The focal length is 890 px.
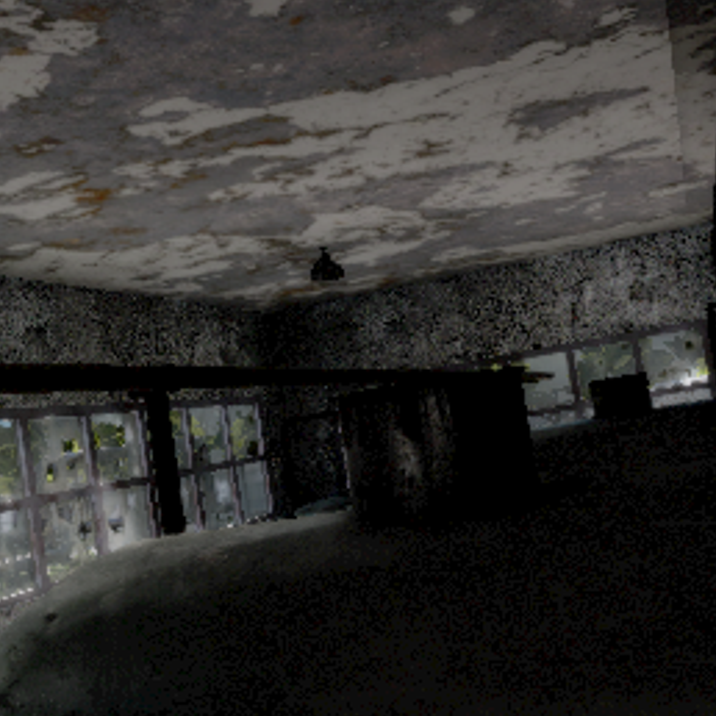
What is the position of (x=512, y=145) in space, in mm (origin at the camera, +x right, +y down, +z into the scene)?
(1761, -2361, 9754)

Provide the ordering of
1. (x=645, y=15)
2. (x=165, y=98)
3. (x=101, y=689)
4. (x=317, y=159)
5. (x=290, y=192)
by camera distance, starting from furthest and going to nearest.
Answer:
(x=290, y=192), (x=317, y=159), (x=165, y=98), (x=645, y=15), (x=101, y=689)

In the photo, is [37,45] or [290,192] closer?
[37,45]

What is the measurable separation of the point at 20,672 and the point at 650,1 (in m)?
6.11

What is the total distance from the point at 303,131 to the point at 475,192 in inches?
149

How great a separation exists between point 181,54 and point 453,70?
2247 millimetres

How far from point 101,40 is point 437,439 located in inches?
175

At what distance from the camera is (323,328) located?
1935 centimetres

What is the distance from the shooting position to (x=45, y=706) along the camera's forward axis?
2.72 meters

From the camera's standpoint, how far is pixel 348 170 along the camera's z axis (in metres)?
9.91

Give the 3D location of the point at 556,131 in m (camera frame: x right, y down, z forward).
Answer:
(2.20, -2.45, 9.45)

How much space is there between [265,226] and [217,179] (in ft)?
7.63

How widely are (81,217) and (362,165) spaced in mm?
3219

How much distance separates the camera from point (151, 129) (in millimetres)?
7946

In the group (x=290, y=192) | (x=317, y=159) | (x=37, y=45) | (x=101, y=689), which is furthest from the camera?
(x=290, y=192)

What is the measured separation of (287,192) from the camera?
10479 millimetres

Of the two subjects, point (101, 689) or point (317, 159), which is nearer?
point (101, 689)

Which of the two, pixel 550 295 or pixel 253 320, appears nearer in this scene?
pixel 550 295

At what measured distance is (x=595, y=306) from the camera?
1715 cm

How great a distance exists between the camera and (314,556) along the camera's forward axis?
2.98m

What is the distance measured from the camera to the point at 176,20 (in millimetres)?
6047

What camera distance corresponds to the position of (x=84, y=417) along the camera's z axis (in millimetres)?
13762

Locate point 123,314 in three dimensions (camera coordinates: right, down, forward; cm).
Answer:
(-368, -69, 1499)
